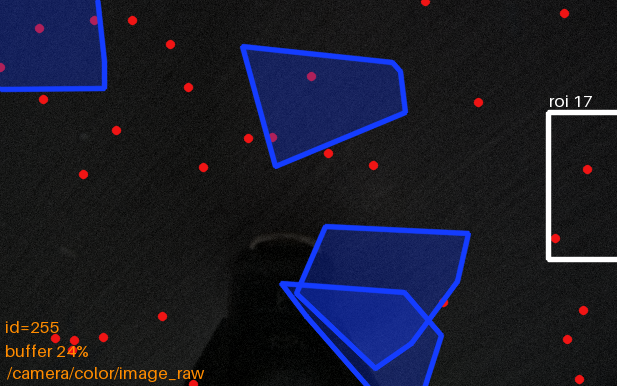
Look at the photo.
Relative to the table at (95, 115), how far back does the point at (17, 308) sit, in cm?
2.1cm

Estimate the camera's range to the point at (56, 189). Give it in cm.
8.1cm

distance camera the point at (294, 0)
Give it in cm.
6.7cm

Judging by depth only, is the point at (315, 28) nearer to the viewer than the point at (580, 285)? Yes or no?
yes

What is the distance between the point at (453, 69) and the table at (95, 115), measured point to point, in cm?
11.0cm

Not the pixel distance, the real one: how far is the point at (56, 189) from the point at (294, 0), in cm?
9.9cm

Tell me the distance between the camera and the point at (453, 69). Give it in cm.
7.4cm

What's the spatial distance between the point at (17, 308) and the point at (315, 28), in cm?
15.4cm

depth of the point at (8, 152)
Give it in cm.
7.7cm

